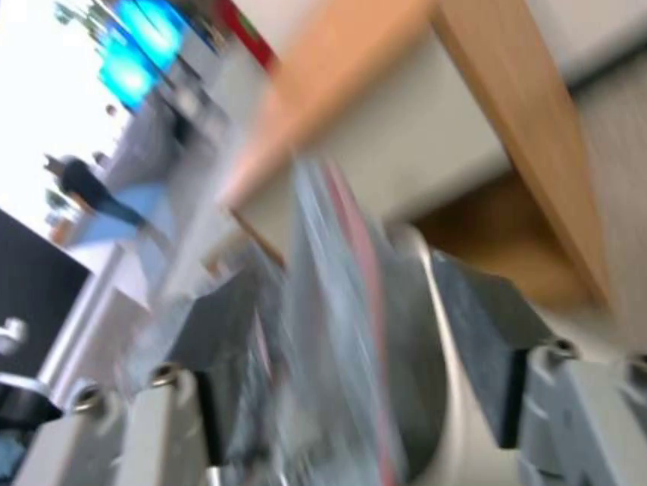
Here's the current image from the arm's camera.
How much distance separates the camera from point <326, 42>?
19.4 inches.
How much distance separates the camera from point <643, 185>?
22.1 inches.
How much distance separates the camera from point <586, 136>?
26.2 inches.
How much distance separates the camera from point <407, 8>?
13.0 inches.
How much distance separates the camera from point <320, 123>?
16.8 inches.
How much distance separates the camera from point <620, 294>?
20.7 inches.
